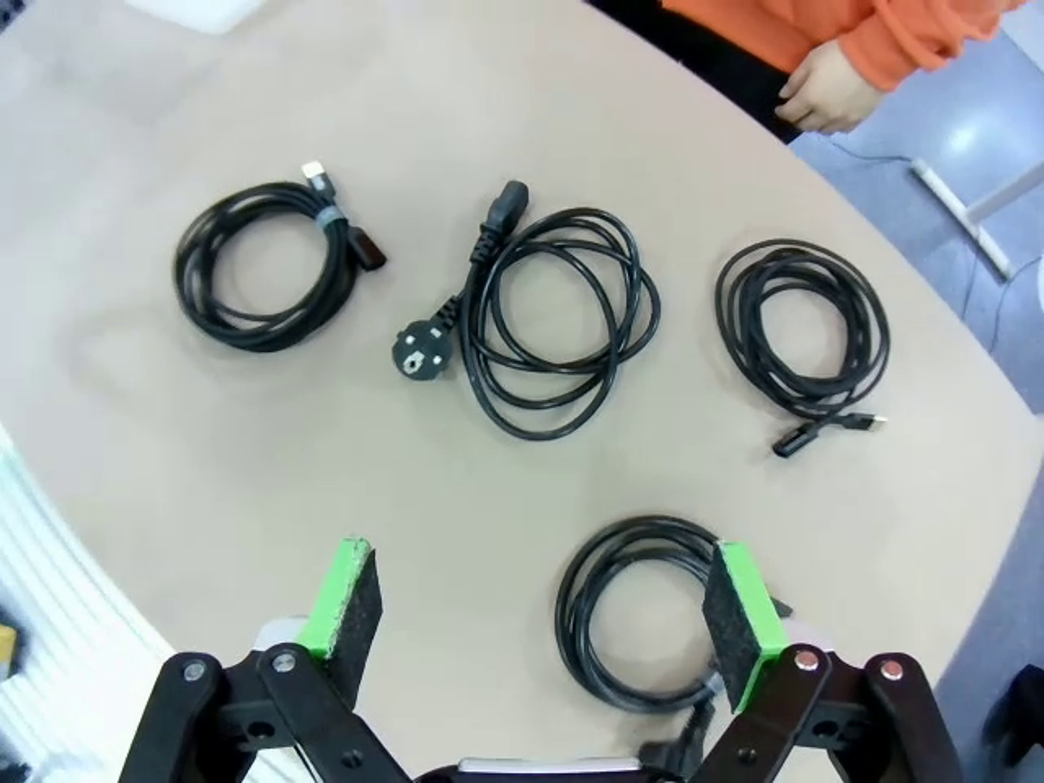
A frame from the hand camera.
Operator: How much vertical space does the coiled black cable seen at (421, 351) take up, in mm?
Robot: 34
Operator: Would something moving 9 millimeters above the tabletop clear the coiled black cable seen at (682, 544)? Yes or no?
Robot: no
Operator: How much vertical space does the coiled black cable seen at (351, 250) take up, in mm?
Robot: 25
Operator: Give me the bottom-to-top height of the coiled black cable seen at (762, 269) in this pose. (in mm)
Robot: 23
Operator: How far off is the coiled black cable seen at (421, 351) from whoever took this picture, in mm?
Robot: 345
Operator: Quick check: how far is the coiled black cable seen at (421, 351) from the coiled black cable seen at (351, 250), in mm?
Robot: 93
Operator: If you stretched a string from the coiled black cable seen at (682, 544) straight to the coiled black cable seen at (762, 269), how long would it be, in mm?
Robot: 194
